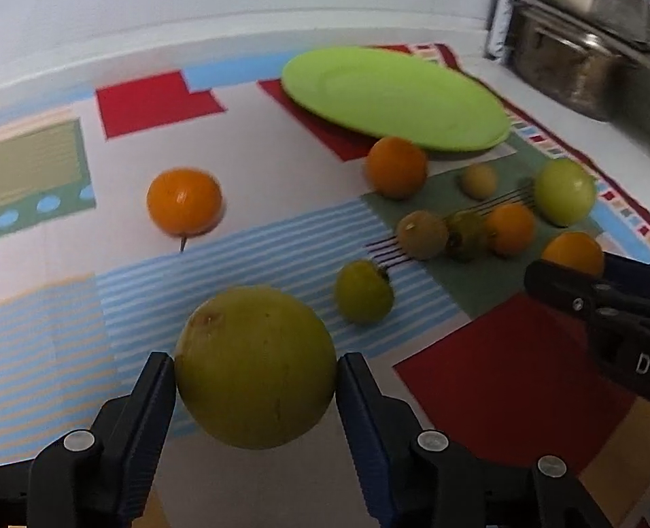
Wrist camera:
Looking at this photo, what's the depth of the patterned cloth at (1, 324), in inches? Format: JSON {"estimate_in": 6.4}
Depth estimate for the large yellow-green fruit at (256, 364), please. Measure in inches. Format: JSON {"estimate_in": 3.6}
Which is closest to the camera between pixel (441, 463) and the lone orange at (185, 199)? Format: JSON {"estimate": "pixel (441, 463)"}
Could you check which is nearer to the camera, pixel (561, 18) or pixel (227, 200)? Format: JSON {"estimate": "pixel (227, 200)"}
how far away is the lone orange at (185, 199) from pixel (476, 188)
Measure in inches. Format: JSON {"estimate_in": 7.6}
